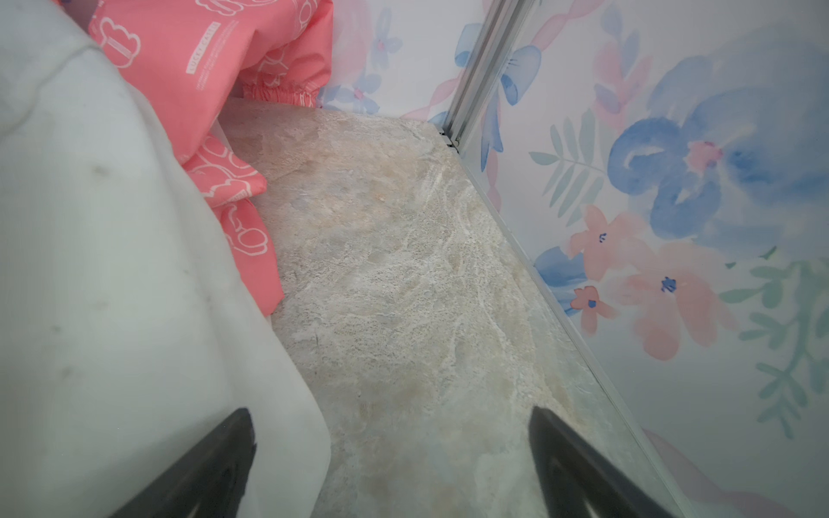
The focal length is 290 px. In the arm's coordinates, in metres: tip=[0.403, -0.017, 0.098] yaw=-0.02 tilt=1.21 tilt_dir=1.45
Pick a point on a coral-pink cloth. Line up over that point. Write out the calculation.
Coral-pink cloth: at (179, 47)
Where the gripper would land: (347, 468)
Offset right in the image ≈ -0.140 m
Offset up in the image ≈ 0.189 m
Image right, in the arm's axes = (cos(yaw), sin(yaw)) = (cos(-0.02), sin(-0.02)) = (1.000, -0.020)
Image up, in the arm's axes = (-sin(yaw), cos(yaw)) = (0.020, 1.000)
Move = offset right · image right + offset up · image up = -0.140 · (1.000, -0.020) + 0.189 · (0.020, 1.000) = (-0.136, 0.192) m
Target = tip + move = (0.403, -0.017) + (-0.136, 0.192) = (0.267, 0.175) m
Distance to move = √((-0.136)² + 0.192²) = 0.235 m
Lined up before moving (within 0.02 m)? 0.235 ≥ 0.02, so no
